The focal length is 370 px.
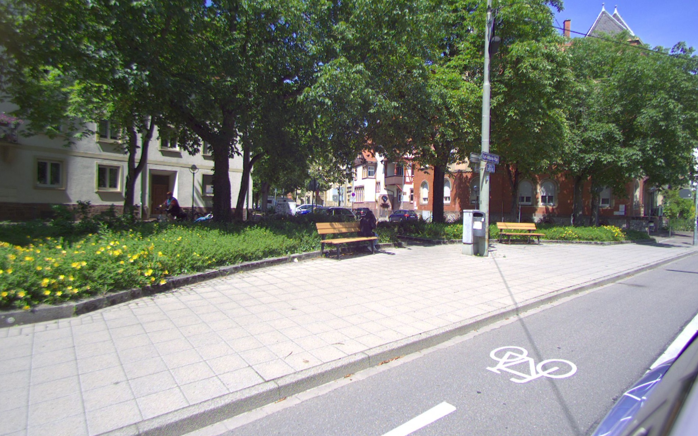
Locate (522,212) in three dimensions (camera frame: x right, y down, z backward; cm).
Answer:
(1574, -51, -3345)

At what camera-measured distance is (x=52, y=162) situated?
20.7 meters

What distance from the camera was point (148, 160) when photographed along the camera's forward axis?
24.7 m

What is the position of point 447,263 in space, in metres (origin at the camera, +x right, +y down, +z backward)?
(2.39, 1.06, -8.94)

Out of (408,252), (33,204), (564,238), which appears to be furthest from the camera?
(33,204)

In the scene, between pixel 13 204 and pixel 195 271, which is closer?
pixel 195 271

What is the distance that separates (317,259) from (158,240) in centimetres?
341

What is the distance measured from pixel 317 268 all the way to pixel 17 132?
21379 millimetres

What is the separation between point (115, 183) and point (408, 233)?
19.5m

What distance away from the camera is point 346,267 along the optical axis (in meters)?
7.71

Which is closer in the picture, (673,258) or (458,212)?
(673,258)

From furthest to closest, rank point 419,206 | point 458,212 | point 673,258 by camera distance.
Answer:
point 419,206 → point 458,212 → point 673,258

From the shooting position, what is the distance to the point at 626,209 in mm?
33563

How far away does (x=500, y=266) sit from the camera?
897 cm

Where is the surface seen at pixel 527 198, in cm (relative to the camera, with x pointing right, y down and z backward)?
(1752, -187, -3620)

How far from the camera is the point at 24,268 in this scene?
405 centimetres

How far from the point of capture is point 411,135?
12.6 metres

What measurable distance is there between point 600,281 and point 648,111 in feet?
45.2

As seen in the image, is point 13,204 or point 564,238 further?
point 13,204

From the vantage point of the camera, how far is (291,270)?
7065 millimetres

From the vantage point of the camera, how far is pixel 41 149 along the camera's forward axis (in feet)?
65.8

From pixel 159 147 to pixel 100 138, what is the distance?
354cm

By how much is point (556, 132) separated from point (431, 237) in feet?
32.6
